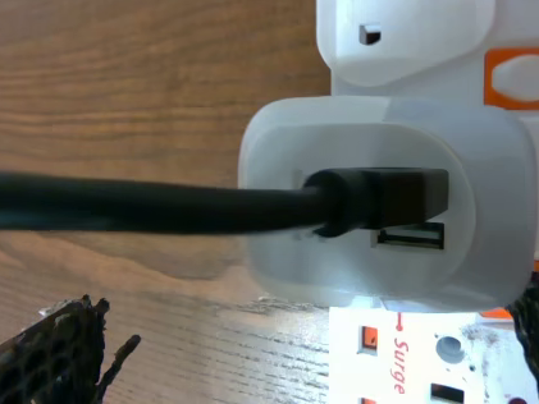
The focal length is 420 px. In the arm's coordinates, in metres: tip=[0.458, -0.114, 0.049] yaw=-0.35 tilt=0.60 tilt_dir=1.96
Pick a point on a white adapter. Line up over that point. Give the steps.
White adapter: pixel (450, 265)
Going straight down, the gripper lands at: (302, 317)
Offset right in the image ≈ 0.034 m
Offset up in the image ≈ 0.017 m
Image right, in the arm's axes = (cos(yaw), sin(yaw)) = (cos(-0.35), sin(-0.35)) = (0.939, -0.343)
Image up, in the arm's axes = (-sin(yaw), cos(yaw)) = (0.343, 0.939)
Move = offset right × image right + offset up × image up = 0.034 × (0.939, -0.343) + 0.017 × (0.343, 0.939) = (0.038, 0.004) m
Goal = tip + move = (0.458, -0.114) + (0.038, 0.004) = (0.496, -0.110) m
Distance to move = √(0.038² + 0.004²) = 0.038 m
Lined up before the move (within 0.02 m)? 0.038 ≥ 0.02, so no
